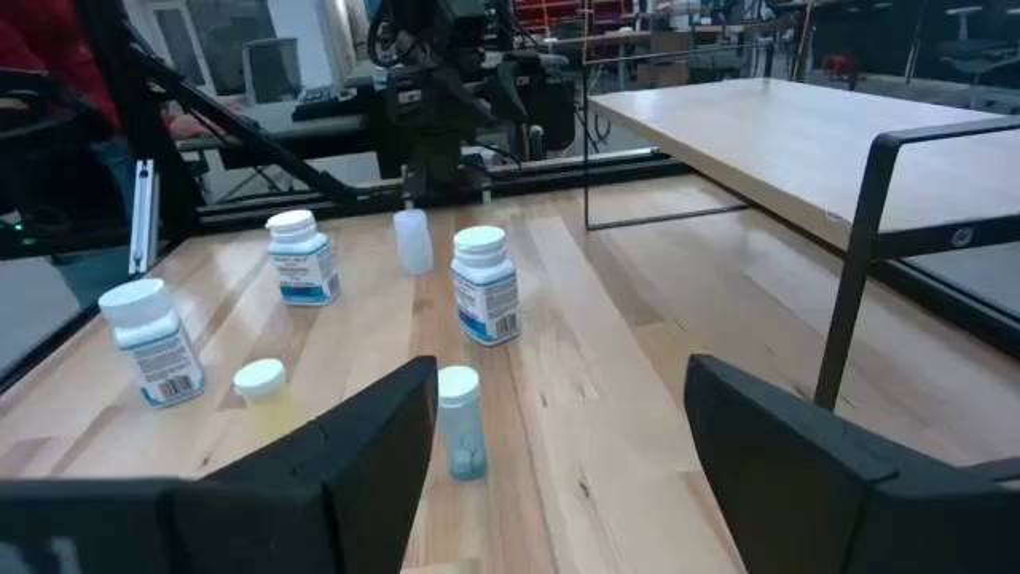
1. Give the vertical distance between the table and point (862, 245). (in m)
Measured up from the table, point (862, 245) is at 0.146 meters.
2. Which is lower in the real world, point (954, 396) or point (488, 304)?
The one that's lower is point (954, 396).
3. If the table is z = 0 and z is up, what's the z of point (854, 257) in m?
Measured up from the table, point (854, 257) is at 0.140 meters.
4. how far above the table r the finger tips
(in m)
To bring its tips level with the table, the hand must descend 0.163 meters.
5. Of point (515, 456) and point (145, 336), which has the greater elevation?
The one that's higher is point (145, 336).
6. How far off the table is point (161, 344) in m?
Relative to the table, the height of point (161, 344) is 0.050 meters.
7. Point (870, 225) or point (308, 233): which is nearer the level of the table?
The one that's lower is point (308, 233).
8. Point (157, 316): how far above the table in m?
Point (157, 316) is 0.068 meters above the table.
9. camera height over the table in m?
The camera is 0.232 meters above the table.
